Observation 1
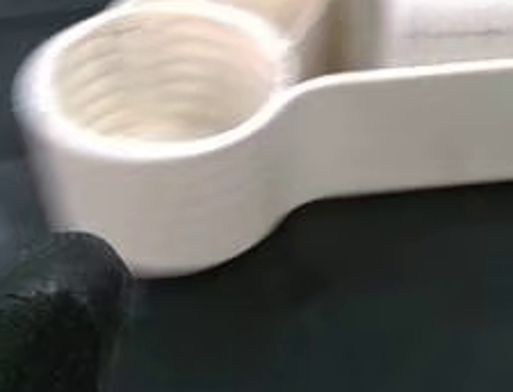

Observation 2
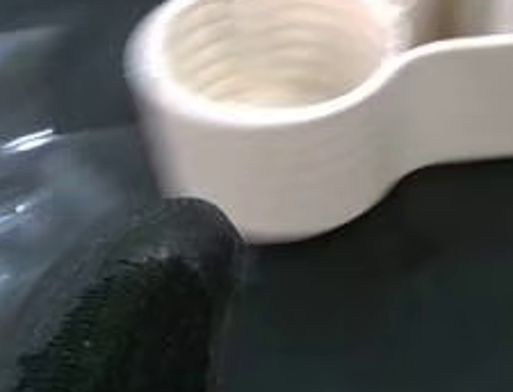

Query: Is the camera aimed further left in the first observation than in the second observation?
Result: no
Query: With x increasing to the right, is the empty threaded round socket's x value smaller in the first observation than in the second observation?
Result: yes
